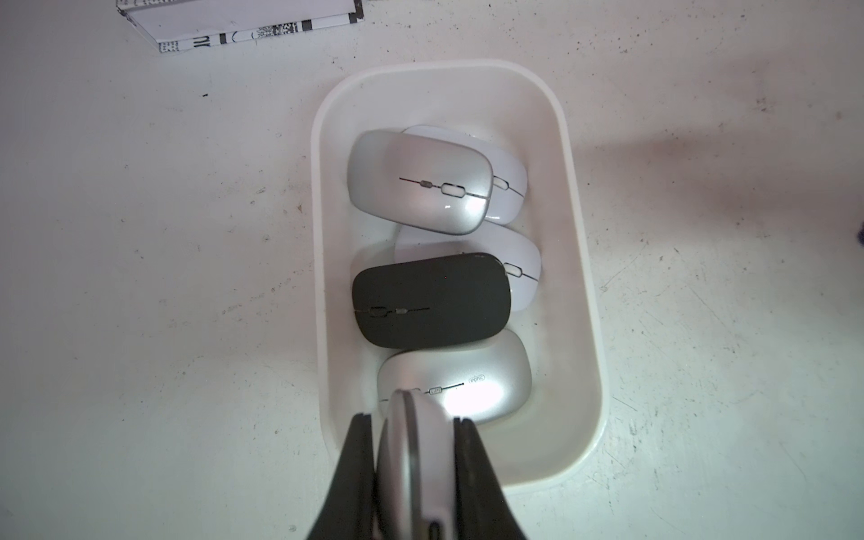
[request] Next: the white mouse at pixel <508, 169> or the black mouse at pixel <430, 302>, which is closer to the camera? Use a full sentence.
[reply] Out of the white mouse at pixel <508, 169> and the black mouse at pixel <430, 302>, closest to the camera is the black mouse.
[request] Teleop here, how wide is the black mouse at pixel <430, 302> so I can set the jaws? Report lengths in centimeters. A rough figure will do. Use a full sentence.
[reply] The real width of the black mouse at pixel <430, 302> is roughly 6 cm.
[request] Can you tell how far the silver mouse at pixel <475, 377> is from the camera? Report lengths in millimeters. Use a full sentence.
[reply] The range from the camera to the silver mouse at pixel <475, 377> is 208 mm.
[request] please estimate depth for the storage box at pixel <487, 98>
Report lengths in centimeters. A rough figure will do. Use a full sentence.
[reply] The storage box at pixel <487, 98> appears at a camera distance of 22 cm.
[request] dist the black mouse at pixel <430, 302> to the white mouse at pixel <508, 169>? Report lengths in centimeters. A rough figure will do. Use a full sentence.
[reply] The black mouse at pixel <430, 302> and the white mouse at pixel <508, 169> sit about 11 cm from each other.
